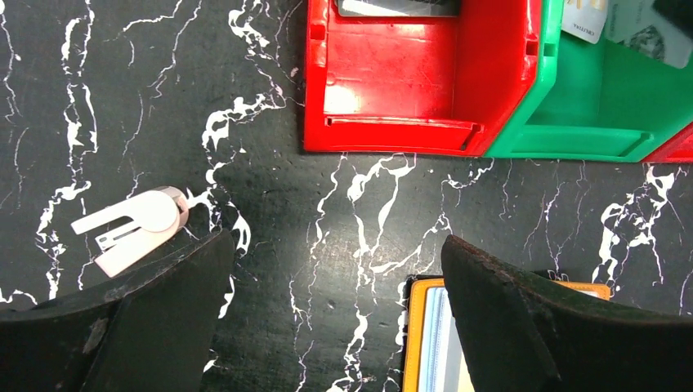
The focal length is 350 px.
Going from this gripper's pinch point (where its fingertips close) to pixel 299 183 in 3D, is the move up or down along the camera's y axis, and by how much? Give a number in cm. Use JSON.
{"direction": "up", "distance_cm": 2.9}

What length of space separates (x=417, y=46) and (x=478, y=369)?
21.4 centimetres

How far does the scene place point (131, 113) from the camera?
233 mm

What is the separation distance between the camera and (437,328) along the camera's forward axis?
268 mm

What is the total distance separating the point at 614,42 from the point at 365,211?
0.734 ft

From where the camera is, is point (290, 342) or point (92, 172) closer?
point (92, 172)

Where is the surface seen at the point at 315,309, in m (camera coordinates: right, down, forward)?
(-0.018, 0.083, 0.266)

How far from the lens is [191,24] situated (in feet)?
0.760

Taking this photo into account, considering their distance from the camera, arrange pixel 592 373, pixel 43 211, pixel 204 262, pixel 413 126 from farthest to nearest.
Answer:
pixel 43 211 > pixel 413 126 > pixel 204 262 > pixel 592 373

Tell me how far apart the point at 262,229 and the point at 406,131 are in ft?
0.397

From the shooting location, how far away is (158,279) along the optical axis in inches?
3.67

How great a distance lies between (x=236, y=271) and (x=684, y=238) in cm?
37.7

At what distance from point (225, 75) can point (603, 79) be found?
282mm

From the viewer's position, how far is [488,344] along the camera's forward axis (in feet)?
0.338

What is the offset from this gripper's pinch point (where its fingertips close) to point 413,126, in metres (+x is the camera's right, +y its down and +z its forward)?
(0.047, -0.062, 0.063)

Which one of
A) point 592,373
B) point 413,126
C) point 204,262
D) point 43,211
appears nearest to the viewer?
point 592,373

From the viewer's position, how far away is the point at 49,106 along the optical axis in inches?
8.90

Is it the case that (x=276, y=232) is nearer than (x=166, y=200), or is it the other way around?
(x=166, y=200)

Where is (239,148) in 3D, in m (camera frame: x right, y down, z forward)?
(-0.070, -0.036, 0.245)

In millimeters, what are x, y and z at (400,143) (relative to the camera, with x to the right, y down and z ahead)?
(38, -35, 222)

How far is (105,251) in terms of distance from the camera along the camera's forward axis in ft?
0.727

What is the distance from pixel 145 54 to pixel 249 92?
0.071 meters

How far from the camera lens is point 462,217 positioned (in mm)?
273

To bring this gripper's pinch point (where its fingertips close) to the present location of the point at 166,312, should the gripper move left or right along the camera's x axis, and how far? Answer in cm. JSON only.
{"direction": "left", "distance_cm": 4.4}

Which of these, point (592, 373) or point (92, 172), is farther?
point (92, 172)

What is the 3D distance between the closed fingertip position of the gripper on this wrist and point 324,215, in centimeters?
11.0

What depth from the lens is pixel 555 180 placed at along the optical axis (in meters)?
0.280
